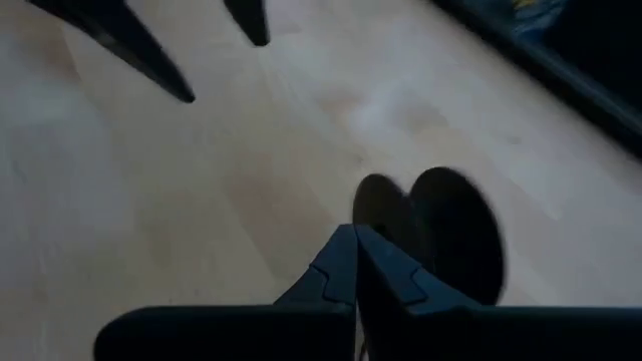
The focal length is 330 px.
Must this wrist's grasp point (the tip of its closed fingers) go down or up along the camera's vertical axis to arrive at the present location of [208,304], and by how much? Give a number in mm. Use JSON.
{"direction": "down", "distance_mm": 38}

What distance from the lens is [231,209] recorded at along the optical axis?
0.179 m

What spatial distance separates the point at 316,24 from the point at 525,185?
22.1cm

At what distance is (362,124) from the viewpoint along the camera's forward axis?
0.235 meters

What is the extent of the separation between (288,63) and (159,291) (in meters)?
0.187

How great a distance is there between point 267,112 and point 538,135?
21.8 centimetres

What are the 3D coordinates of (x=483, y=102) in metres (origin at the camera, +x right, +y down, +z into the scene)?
(0.135, -0.067, 0.278)

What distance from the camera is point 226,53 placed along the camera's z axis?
253 mm

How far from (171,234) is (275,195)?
0.058m

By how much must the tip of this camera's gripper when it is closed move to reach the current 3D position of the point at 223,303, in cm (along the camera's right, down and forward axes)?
(-5.8, 3.8, 4.2)

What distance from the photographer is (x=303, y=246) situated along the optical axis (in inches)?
6.85

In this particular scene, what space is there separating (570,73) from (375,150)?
21.9 cm

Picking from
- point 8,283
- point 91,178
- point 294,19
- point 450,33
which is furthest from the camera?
point 450,33

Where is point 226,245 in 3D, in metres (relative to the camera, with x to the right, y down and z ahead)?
(-0.050, 0.033, 0.167)

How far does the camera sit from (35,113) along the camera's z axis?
0.191 m

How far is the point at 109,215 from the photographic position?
16.5 cm

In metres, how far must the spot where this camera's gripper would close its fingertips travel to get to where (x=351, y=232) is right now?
0.012

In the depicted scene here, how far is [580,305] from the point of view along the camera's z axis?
0.599ft

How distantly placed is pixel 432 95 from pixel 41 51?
28.7 centimetres

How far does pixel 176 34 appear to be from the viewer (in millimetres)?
256

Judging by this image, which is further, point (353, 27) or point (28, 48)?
point (353, 27)

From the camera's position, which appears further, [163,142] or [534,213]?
[534,213]

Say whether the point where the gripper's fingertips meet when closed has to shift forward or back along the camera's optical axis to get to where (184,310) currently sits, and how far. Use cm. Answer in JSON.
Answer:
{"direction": "back", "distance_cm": 7.4}

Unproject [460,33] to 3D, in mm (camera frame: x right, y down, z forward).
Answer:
(144, -157, 344)

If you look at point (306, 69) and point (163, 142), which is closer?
point (163, 142)

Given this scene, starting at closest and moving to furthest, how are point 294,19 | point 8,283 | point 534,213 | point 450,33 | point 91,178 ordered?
point 8,283 < point 91,178 < point 534,213 < point 294,19 < point 450,33

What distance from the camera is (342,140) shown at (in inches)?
8.75
